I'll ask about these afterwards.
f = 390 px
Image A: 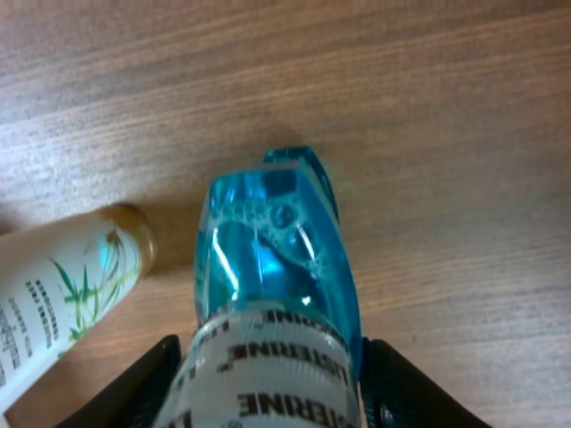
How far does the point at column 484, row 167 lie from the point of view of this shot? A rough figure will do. 205 millimeters
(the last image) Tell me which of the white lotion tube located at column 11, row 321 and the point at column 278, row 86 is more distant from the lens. the point at column 278, row 86
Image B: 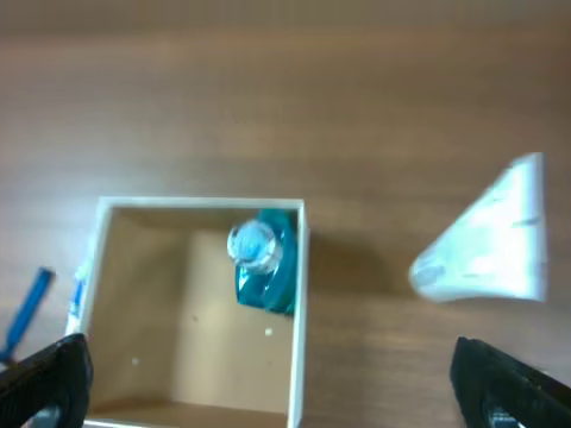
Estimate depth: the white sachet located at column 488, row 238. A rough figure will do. 239 millimeters
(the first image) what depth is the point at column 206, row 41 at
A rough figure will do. 200 millimeters
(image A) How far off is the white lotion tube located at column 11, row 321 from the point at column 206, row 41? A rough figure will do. 154 millimeters
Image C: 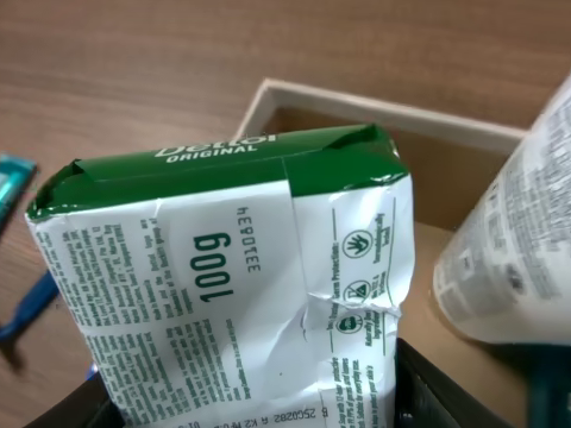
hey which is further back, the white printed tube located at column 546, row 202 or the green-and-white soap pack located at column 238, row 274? the white printed tube
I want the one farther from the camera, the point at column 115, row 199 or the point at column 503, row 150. the point at column 503, row 150
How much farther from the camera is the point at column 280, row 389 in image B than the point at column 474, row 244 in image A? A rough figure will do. 165 millimeters
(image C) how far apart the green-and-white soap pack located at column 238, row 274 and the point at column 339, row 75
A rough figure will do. 245 millimeters
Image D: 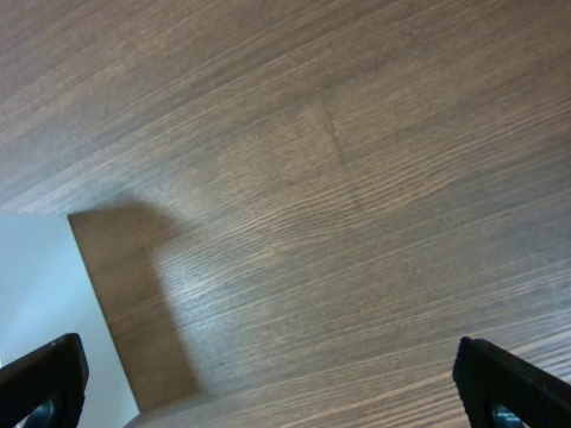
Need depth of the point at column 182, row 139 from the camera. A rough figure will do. 323 millimeters
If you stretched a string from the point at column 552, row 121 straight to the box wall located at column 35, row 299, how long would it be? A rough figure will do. 384 millimeters
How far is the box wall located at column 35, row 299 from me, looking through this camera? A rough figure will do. 273 millimeters
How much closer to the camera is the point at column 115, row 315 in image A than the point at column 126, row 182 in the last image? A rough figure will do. 93 millimeters
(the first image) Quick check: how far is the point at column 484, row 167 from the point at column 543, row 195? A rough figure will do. 35 millimeters
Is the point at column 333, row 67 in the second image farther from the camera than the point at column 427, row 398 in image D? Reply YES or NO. YES
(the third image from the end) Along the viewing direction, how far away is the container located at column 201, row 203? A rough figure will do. 343 millimeters
